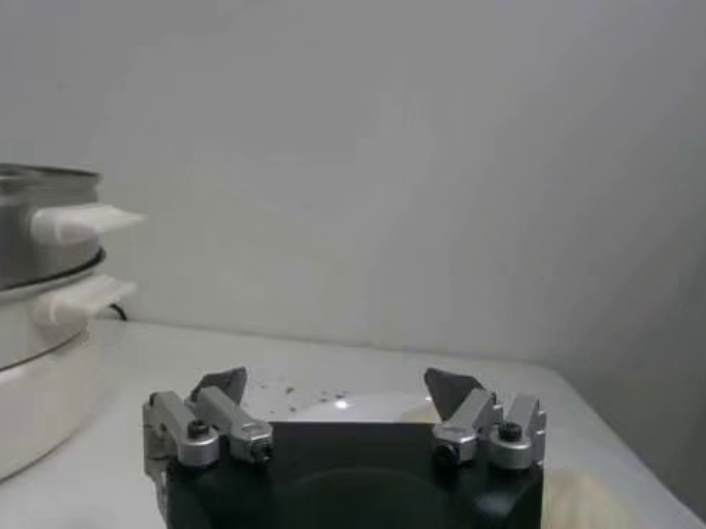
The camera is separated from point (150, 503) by 315 millimetres.
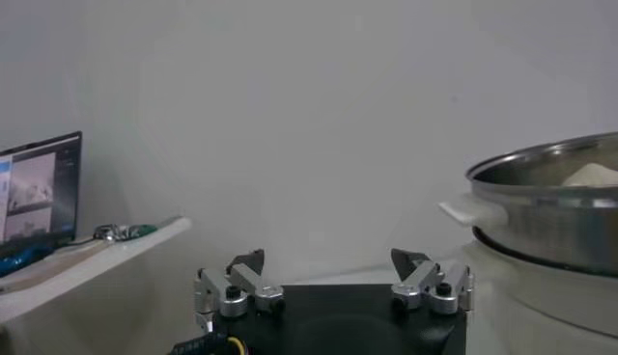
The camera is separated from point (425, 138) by 656 millimetres.
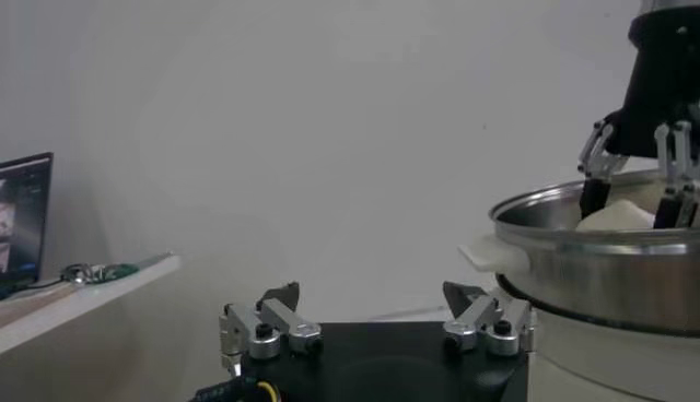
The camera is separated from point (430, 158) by 670 millimetres.
